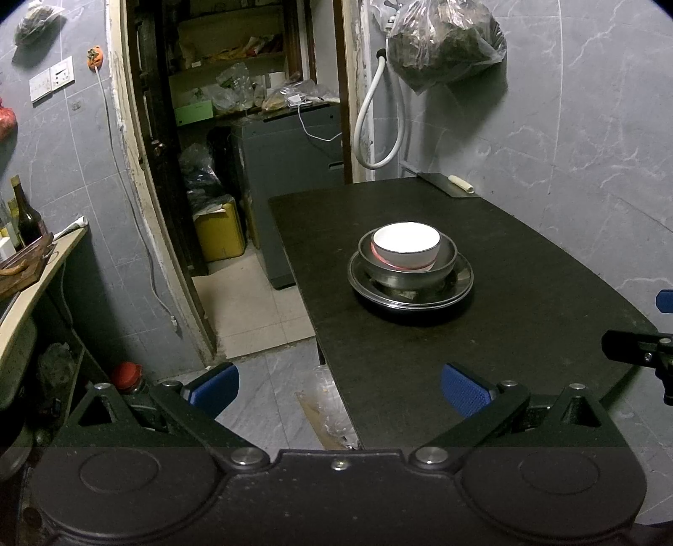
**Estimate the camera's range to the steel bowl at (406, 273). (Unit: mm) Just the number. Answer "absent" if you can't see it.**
356

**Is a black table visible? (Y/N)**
Y

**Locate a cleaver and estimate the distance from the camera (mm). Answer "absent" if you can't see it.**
(448, 185), 739 mm

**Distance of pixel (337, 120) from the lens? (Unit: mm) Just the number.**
1242

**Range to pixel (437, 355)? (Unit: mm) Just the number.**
325

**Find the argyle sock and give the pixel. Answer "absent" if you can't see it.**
absent

